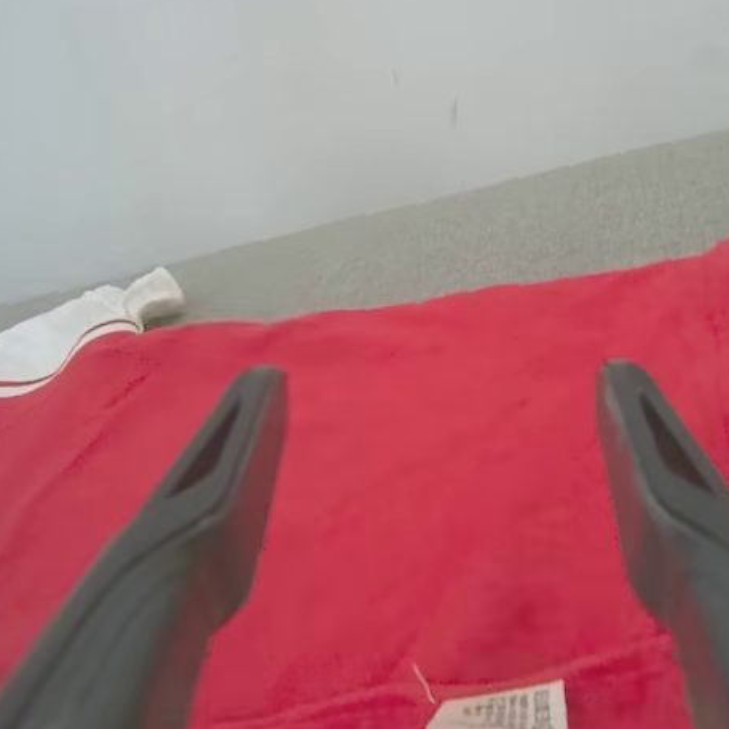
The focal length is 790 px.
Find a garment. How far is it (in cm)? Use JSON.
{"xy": [442, 565], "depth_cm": 20.9}
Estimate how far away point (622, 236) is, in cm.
33.4
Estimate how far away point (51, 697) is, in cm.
6.2
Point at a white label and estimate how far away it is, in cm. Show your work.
Position in the image: (512, 717)
Edges: (426, 726), (565, 713)
Size in pixels = sqrt((565 - 426)^2 + (726 - 713)^2) = 140 px
Real size ≈ 3.1 cm
Depth = focal length * real size / size in pixels = 790 * 3.1 / 140 = 17.5 cm
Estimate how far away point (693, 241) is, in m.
0.310
